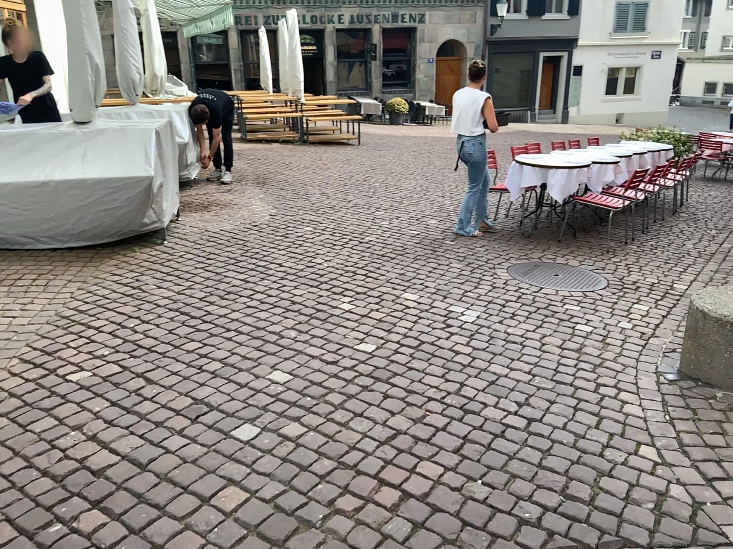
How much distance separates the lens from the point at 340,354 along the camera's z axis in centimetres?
322

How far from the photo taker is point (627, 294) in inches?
178

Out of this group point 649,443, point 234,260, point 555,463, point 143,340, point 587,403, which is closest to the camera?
point 555,463

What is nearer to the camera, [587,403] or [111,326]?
[587,403]

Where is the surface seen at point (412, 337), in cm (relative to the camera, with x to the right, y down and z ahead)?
(30, 36, 351)

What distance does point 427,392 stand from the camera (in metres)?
2.88

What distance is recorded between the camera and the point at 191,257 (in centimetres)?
479

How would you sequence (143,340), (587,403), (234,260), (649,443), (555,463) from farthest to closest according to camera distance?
(234,260) > (143,340) > (587,403) > (649,443) > (555,463)

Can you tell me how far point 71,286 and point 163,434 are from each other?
2.12m

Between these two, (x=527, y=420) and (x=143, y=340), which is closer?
(x=527, y=420)

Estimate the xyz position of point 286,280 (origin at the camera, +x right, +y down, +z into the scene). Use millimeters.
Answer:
(-529, 39, 4367)

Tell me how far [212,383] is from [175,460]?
2.01 ft

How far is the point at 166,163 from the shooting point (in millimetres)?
4938

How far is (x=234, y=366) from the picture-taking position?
9.94ft

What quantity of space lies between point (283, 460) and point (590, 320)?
2.46m

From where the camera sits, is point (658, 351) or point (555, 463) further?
point (658, 351)

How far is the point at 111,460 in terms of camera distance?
2.25 m

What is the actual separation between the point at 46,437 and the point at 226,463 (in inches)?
29.1

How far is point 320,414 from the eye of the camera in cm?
262

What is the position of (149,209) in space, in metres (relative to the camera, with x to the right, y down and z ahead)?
(-1.68, -0.53, 4.85)

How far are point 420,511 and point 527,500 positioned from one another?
0.38 meters

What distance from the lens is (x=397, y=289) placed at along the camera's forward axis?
4.34 meters

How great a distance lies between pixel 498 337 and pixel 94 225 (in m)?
3.21
